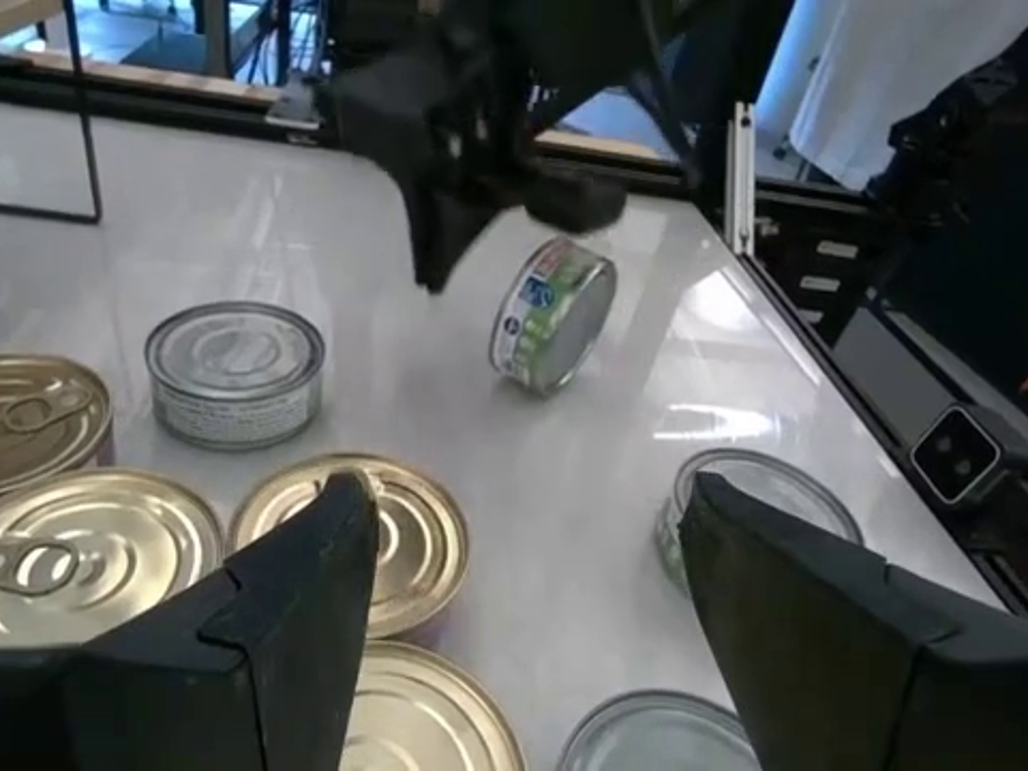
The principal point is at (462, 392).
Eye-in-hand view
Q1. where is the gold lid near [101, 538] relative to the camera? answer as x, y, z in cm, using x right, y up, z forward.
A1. (-12.2, -4.9, 23.2)

